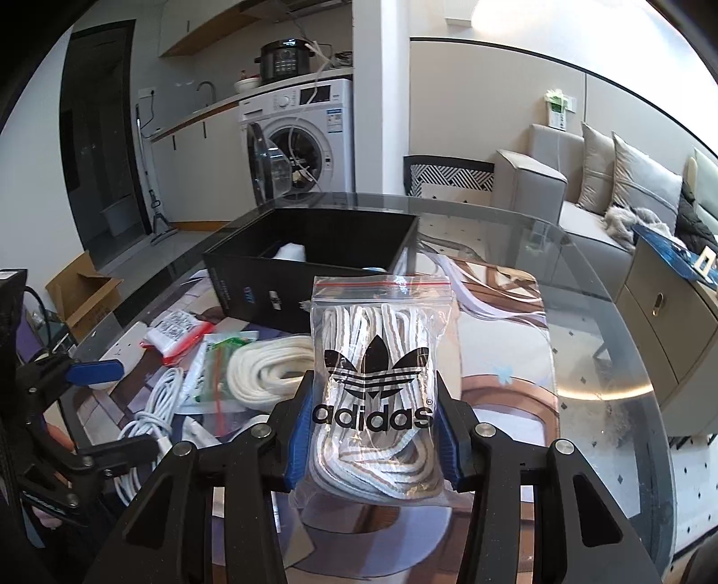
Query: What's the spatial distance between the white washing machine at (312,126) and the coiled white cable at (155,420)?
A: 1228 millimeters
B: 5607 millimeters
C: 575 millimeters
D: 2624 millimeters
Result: A: 1228 millimeters
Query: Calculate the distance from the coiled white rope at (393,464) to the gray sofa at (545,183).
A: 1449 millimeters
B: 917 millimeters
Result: B: 917 millimeters
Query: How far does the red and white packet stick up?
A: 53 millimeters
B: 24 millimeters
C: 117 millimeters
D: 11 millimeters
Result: B: 24 millimeters
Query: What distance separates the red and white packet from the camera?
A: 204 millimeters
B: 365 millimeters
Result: A: 204 millimeters
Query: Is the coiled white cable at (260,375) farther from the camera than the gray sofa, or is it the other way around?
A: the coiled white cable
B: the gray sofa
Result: B: the gray sofa
